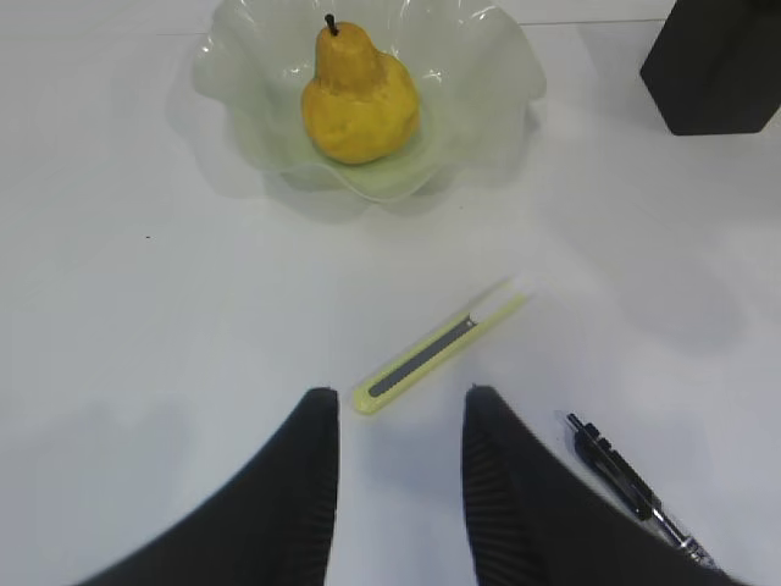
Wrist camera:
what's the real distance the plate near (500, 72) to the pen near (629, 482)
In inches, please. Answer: About 10.4in.
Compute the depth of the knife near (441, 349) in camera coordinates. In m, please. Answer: About 0.325m from the camera.
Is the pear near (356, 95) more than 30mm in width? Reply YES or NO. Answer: YES.
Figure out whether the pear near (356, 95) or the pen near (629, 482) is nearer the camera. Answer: I'd say the pen.
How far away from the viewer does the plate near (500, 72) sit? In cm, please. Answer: The plate near (500, 72) sits about 40.4cm away.
